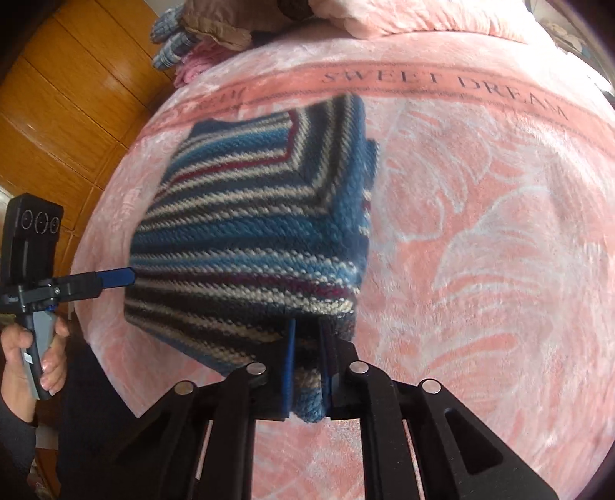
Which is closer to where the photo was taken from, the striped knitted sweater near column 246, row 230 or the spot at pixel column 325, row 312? The spot at pixel column 325, row 312
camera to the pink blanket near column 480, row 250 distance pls 15.0 cm
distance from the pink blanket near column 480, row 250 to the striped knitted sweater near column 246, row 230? 17.8 cm
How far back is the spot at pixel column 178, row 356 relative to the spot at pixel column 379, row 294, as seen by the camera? 4.4 cm
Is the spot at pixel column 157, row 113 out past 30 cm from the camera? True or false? True
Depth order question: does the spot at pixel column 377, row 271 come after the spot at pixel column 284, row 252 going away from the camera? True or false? True
